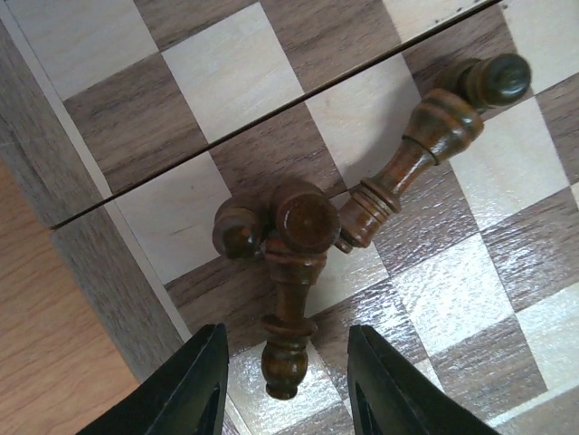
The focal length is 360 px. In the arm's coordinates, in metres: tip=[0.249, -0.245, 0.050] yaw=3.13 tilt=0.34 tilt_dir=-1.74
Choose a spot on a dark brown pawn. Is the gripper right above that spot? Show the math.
Dark brown pawn: pixel (240, 227)
Spot straight below the gripper: (288, 346)
Gap right in the image ≈ -0.011 m
Gap up in the image ≈ 0.034 m
Image right, in the arm's axes = (cos(yaw), sin(yaw)) = (cos(3.13), sin(3.13)) = (-1.000, 0.012)
Image up, in the arm's axes = (-sin(yaw), cos(yaw)) = (-0.012, -1.000)
Move = gap right * image right + gap up * image up = -0.011 * (-1.000, 0.012) + 0.034 * (-0.012, -1.000) = (0.011, -0.034) m
Goal = tip + move = (0.249, -0.245) + (0.011, -0.034) = (0.260, -0.279) m
Length of the move = sqrt(0.011^2 + (-0.034)^2) = 0.036 m
Lined up (within 0.02 m)? 0.036 >= 0.02, so no
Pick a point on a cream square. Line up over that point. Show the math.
Cream square: pixel (232, 70)
Spot straight below the gripper: (288, 346)
Gap right in the image ≈ -0.016 m
Gap up in the image ≈ 0.075 m
Image right, in the arm's axes = (cos(yaw), sin(yaw)) = (cos(3.13), sin(3.13)) = (-1.000, 0.012)
Image up, in the arm's axes = (-sin(yaw), cos(yaw)) = (-0.012, -1.000)
Move = gap right * image right + gap up * image up = -0.016 * (-1.000, 0.012) + 0.075 * (-0.012, -1.000) = (0.015, -0.075) m
Goal = tip + move = (0.249, -0.245) + (0.015, -0.075) = (0.264, -0.320) m
Length of the move = sqrt(0.015^2 + (-0.075)^2) = 0.076 m
Lined up before the move (within 0.02 m)? 0.076 >= 0.02, so no
